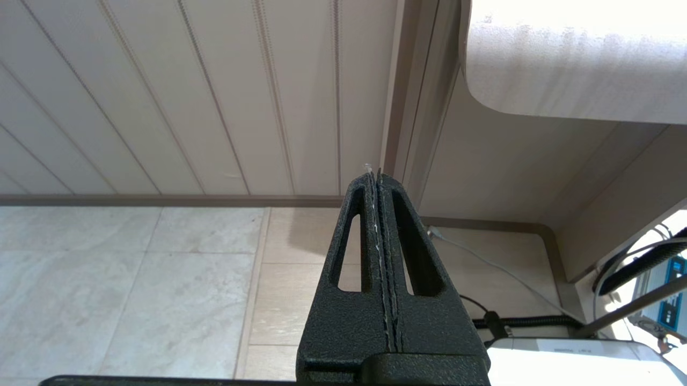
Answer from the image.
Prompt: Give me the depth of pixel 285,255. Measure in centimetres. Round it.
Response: 94cm

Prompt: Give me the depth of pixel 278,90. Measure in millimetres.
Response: 697mm

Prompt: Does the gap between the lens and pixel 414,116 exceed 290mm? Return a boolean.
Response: true

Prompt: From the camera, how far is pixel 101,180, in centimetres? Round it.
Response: 100cm

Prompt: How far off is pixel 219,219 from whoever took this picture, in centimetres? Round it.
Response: 102cm

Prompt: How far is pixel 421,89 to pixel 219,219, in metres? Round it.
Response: 0.69m

